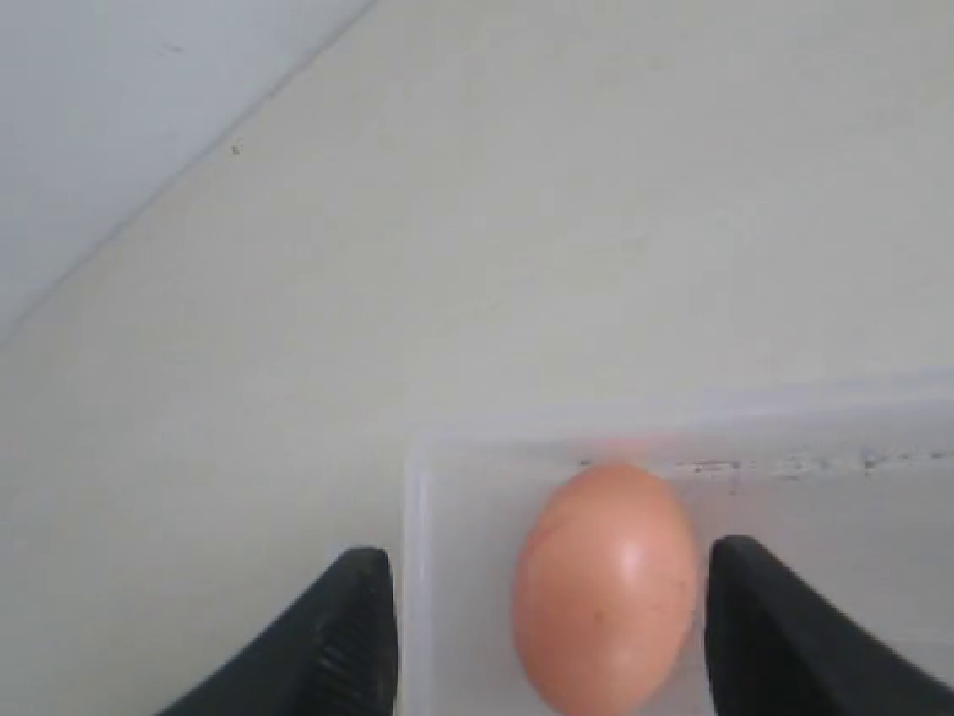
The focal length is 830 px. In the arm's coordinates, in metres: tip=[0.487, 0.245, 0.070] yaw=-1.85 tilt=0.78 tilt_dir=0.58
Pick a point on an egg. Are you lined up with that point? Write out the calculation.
Egg: at (607, 591)
Going straight down, the gripper lands at: (783, 557)
Offset right in the picture ≈ -0.020 m
Offset up in the picture ≈ -0.005 m
Picture right, in the arm's axes = (cos(yaw), sin(yaw)) = (cos(-1.85), sin(-1.85)) = (-0.276, -0.961)
Picture up, in the arm's axes = (-sin(yaw), cos(yaw)) = (0.961, -0.276)
Move = offset right * picture right + offset up * picture up = -0.020 * (-0.276, -0.961) + (-0.005) * (0.961, -0.276) = (0.001, 0.021) m
Goal = tip + move = (0.487, 0.245) + (0.001, 0.021) = (0.488, 0.266) m
Distance to move = sqrt(0.001^2 + 0.021^2) = 0.021 m
Lined up (within 0.02 m)? 0.021 >= 0.02, so no
